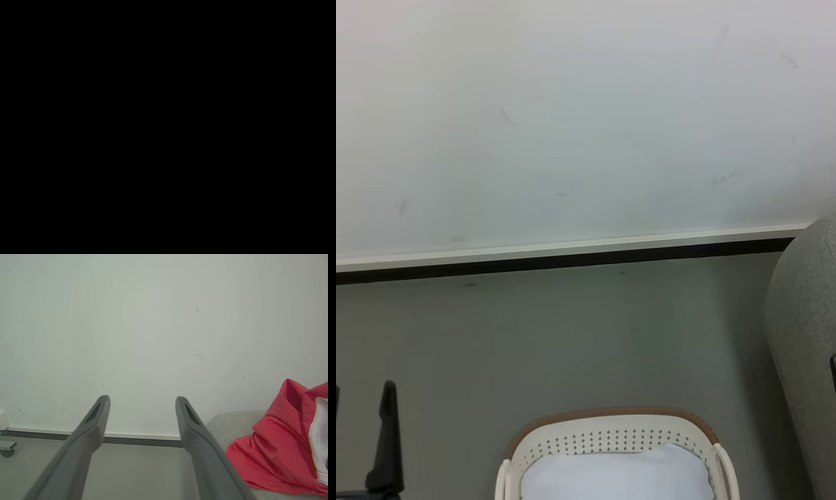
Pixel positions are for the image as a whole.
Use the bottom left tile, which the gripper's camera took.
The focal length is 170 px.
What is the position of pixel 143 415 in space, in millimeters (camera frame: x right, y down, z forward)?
(-94, 174, 743)

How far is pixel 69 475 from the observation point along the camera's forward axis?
0.055 m

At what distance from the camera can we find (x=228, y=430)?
0.393 metres

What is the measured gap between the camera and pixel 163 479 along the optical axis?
2.058ft

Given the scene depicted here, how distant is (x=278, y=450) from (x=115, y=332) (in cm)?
58.6

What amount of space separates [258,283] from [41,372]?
0.896m

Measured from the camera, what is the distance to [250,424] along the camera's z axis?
15.38 inches

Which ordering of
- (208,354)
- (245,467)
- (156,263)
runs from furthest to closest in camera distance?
(208,354) → (156,263) → (245,467)

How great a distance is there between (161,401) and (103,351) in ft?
1.046

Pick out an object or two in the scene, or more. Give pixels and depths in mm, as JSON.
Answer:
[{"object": "seat", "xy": [233, 423], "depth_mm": 410}, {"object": "clothing", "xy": [295, 445], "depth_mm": 270}]

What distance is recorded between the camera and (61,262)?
1.829 feet

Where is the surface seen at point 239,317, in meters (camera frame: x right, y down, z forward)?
(0.249, -0.197, 0.594)

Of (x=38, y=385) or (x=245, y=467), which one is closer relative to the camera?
(x=245, y=467)

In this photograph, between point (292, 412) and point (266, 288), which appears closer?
point (292, 412)

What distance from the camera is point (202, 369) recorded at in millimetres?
660

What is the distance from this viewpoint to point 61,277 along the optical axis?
57.2cm

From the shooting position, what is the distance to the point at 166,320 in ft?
1.992

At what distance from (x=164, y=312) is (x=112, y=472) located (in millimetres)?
664
